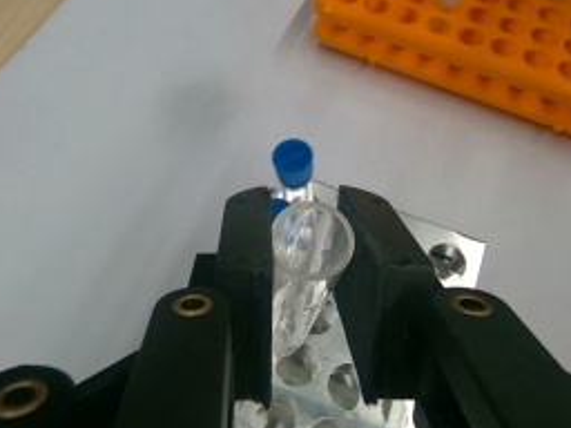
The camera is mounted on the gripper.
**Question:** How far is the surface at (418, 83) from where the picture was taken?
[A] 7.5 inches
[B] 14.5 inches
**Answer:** [B]

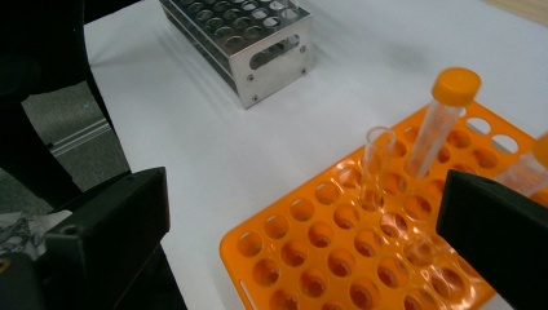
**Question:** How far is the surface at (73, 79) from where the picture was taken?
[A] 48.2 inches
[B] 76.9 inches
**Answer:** [A]

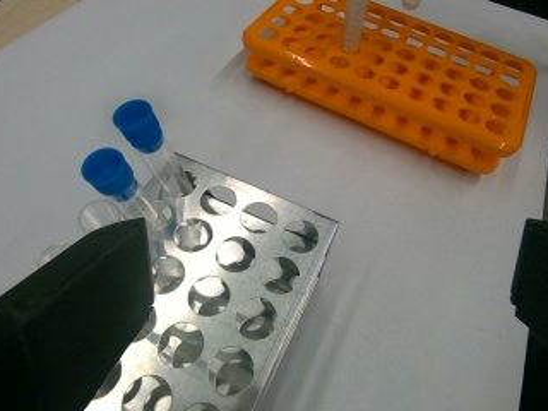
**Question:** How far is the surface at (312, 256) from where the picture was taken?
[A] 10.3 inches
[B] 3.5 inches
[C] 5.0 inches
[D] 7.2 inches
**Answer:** [D]

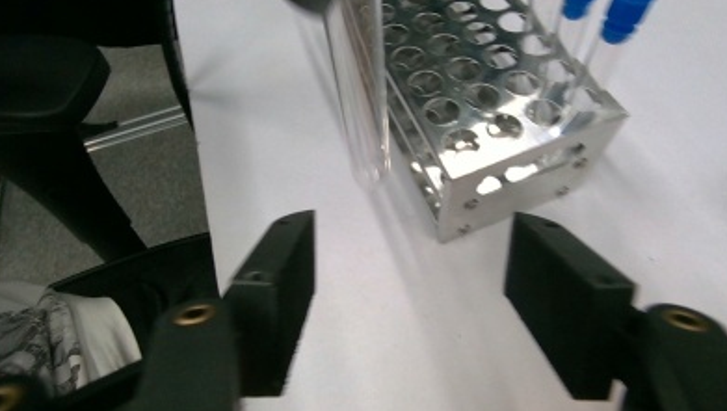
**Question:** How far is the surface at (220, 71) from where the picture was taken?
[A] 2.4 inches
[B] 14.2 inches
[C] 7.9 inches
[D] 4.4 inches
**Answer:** [B]

